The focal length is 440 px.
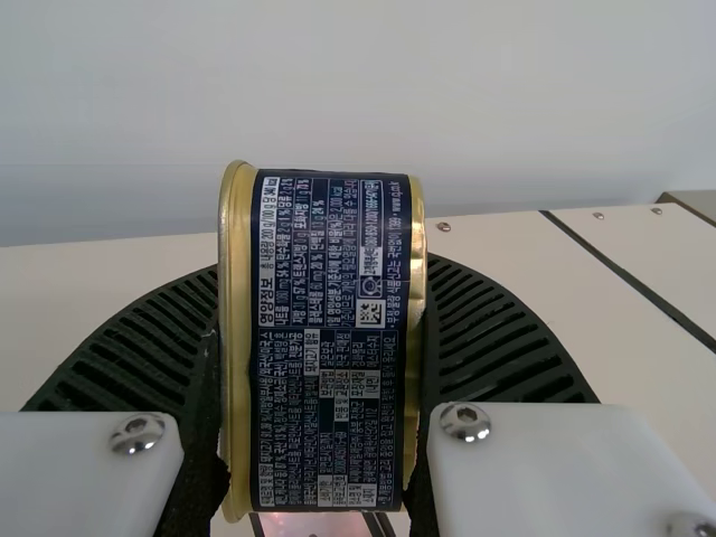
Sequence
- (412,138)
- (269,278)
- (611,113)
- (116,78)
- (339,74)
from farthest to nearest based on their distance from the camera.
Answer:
(611,113)
(412,138)
(339,74)
(116,78)
(269,278)

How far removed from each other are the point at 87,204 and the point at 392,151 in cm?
27.3

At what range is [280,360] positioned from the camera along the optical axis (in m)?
0.100

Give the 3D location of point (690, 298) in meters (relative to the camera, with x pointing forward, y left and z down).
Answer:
(0.447, -0.345, 0.038)

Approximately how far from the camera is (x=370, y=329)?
101 millimetres

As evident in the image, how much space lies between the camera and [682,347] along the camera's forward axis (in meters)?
0.381

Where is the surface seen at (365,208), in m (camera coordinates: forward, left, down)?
(0.100, -0.002, -0.012)

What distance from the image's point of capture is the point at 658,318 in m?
0.405

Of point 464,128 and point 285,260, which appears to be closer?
point 285,260

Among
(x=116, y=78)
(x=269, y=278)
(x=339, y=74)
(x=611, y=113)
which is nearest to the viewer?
(x=269, y=278)

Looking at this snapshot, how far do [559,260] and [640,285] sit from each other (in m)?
0.088

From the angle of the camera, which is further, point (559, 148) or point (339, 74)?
point (559, 148)

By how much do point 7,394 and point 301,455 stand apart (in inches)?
7.98

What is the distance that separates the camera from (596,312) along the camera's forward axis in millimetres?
389

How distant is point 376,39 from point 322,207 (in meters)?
0.309

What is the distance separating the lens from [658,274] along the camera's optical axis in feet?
1.528

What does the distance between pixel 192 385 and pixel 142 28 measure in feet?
0.951

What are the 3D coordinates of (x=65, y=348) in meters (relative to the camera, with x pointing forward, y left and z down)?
(0.246, 0.167, 0.049)

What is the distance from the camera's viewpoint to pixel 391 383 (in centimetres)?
10.2

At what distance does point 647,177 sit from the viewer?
64.1 cm

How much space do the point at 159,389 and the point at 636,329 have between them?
41.6 centimetres

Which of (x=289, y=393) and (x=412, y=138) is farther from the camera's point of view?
(x=412, y=138)

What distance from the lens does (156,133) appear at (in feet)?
1.086
